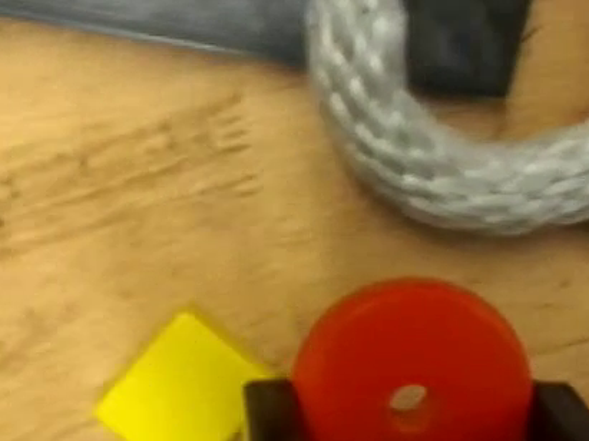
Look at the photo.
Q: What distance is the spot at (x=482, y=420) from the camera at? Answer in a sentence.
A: The range from the camera to the spot at (x=482, y=420) is 16.1 cm.
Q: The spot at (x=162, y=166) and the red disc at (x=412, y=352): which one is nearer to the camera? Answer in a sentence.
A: Between the red disc at (x=412, y=352) and the spot at (x=162, y=166), the nearer to the camera turns out to be the red disc at (x=412, y=352).
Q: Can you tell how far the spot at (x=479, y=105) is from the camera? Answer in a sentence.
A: The spot at (x=479, y=105) lies at roughly 22.5 cm from the camera.
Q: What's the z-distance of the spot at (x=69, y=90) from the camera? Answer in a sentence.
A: From the lens, the spot at (x=69, y=90) is about 22.2 cm away.
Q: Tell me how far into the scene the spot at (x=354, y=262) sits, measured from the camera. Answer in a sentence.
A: Measured from the camera, the spot at (x=354, y=262) is 23.2 cm away.
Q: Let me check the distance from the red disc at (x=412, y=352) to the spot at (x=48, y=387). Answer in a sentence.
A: The estimated distance from the spot at (x=48, y=387) to the red disc at (x=412, y=352) is 10.8 cm.
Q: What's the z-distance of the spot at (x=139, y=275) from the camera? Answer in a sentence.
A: The spot at (x=139, y=275) lies at roughly 23.1 cm from the camera.
